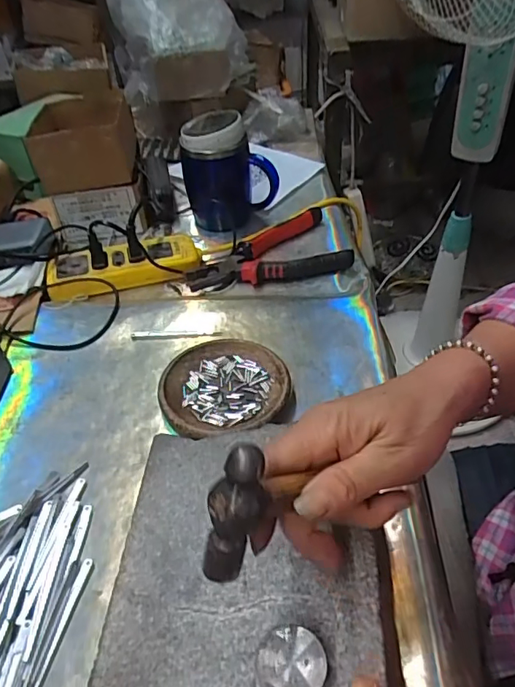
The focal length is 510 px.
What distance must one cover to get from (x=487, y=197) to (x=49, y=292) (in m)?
1.154

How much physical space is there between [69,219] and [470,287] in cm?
103.8

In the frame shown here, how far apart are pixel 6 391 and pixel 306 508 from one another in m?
0.359

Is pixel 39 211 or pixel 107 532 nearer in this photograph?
pixel 107 532

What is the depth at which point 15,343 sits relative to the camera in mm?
526

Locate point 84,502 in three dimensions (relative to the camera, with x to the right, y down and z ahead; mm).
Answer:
(-135, 125, 401)

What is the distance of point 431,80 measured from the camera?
78.16 inches

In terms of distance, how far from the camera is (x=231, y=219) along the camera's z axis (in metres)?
0.667

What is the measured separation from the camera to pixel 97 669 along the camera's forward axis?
0.887 feet

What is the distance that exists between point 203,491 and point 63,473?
0.479 feet

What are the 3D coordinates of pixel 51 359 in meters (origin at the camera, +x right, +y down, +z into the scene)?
(-0.206, 0.016, 0.514)

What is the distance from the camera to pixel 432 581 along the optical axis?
340 millimetres

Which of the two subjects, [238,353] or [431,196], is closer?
[238,353]

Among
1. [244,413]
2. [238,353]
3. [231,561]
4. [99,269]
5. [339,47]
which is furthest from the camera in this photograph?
[339,47]

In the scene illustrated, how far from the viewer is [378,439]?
264mm

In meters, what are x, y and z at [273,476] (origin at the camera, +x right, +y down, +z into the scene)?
(0.008, 0.066, 0.256)

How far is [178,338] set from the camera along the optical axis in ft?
1.707

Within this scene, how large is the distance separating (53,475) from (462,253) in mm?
800

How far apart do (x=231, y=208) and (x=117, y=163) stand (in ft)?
0.479

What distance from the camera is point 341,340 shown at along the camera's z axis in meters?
0.512

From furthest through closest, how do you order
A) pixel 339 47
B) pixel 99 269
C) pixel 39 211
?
pixel 339 47, pixel 39 211, pixel 99 269

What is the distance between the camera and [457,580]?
14.86 inches

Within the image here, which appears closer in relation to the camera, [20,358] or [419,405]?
[419,405]
